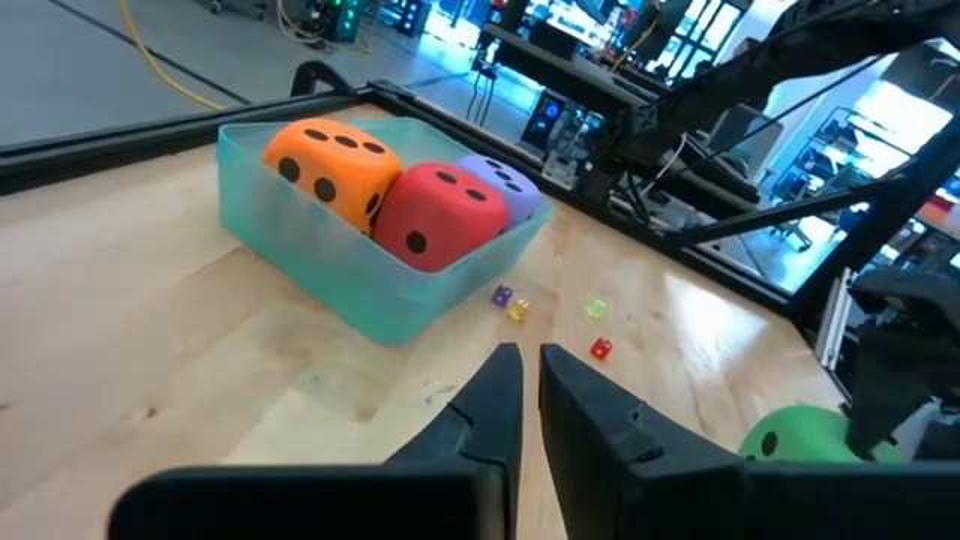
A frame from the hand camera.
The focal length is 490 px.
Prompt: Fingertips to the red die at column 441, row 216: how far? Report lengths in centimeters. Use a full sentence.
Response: The distance from the fingertips to the red die at column 441, row 216 is 24.3 cm.

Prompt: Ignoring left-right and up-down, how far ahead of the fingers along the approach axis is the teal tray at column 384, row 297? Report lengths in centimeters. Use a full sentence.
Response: The fingertips would draw even with the teal tray at column 384, row 297 after a forward move of 18.1 cm.

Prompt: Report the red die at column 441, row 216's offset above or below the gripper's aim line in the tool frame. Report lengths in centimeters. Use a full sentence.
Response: The up/down offset of the red die at column 441, row 216 from the tool axis, in gripper coordinates, is 2.2 cm down.

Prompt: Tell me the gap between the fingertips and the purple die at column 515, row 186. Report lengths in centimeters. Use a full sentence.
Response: Measured from the fingertips, the purple die at column 515, row 186 is 33.8 cm away.

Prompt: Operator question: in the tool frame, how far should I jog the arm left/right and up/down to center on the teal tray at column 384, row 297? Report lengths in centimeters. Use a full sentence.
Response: The in-plane displacement from the gripper axis to the teal tray at column 384, row 297 amounts to 7.2 cm to the left and 6.0 cm down.

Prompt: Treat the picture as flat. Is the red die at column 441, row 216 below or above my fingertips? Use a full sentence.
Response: The red die at column 441, row 216 appears above the fingertips in the picture.

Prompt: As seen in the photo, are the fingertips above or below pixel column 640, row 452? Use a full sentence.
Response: The fingertips appear above pixel column 640, row 452 in the photo.

